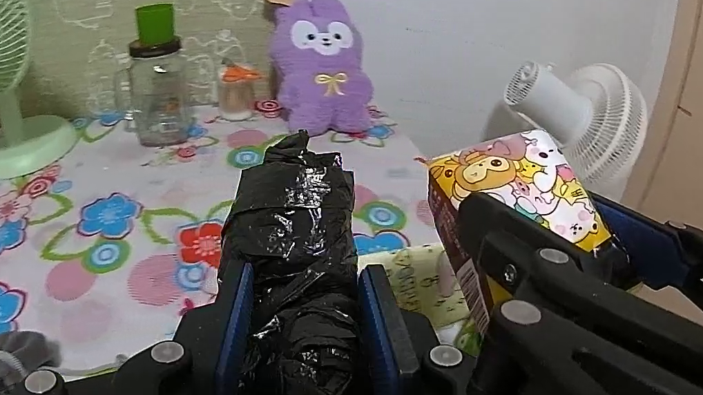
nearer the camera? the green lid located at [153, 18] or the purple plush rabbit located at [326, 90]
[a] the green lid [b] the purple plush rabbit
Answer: a
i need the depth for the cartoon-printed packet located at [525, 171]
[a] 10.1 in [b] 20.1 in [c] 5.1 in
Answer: c
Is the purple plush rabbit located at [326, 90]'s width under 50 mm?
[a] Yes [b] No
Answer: b
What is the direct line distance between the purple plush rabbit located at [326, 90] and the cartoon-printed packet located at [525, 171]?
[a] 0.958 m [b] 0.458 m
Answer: b
